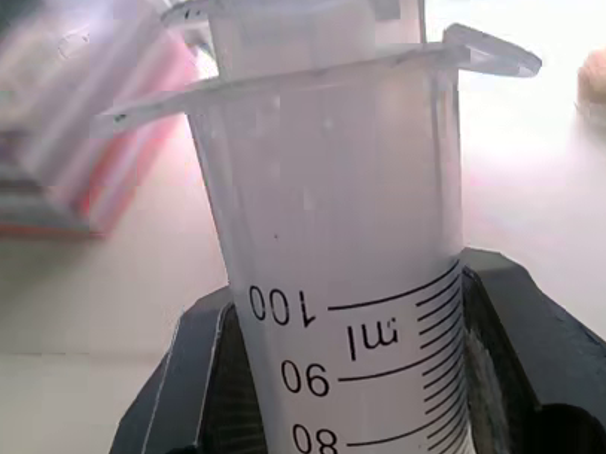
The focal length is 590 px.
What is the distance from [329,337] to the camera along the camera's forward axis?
7.3cm

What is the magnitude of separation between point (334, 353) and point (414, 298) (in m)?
0.012

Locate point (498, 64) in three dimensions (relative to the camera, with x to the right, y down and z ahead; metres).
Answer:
(0.026, -0.022, 0.081)

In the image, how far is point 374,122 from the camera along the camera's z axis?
6.7 cm

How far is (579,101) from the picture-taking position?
0.431 meters

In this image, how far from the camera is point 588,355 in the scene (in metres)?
0.064

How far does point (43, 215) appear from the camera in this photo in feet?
1.587

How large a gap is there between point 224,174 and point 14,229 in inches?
19.85

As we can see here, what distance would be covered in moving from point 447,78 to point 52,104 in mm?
455

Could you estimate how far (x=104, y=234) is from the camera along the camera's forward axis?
485 millimetres

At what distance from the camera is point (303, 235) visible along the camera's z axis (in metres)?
0.069

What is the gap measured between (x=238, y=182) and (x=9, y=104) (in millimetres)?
459

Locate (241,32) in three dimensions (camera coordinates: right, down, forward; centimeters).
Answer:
(-0.7, -2.2, 6.6)

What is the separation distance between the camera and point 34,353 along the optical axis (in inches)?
16.49

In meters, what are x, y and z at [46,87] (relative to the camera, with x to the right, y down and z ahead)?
(-0.209, -0.114, 0.470)

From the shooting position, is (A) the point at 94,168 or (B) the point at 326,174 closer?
(B) the point at 326,174

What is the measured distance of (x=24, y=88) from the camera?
47.0 cm

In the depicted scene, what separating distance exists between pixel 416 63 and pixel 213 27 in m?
0.024

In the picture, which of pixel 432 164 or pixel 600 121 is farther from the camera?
pixel 600 121

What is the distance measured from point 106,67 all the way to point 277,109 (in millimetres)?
484

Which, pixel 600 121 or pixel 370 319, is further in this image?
pixel 600 121
